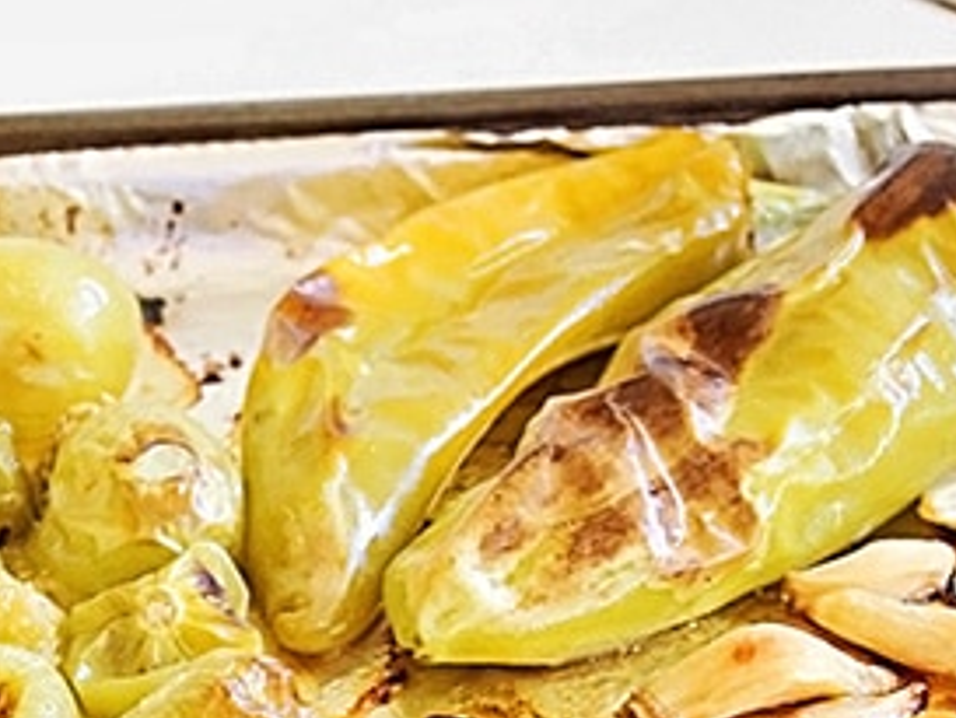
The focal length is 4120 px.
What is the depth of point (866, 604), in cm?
72.7
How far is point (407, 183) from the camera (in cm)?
79.5
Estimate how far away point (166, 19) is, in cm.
86.4
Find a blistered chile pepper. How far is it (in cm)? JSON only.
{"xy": [751, 425], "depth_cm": 73.4}
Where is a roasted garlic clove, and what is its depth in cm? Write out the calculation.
Pixel: (751, 681)
Edges: (621, 709), (891, 670)
Size in the image = √((891 - 621)² + (709 - 670)²) = 273 px
Actual size ≈ 4.7 cm
Distance = focal length × actual size / size in the image = 4120 × 4.7 / 273 = 70.9 cm
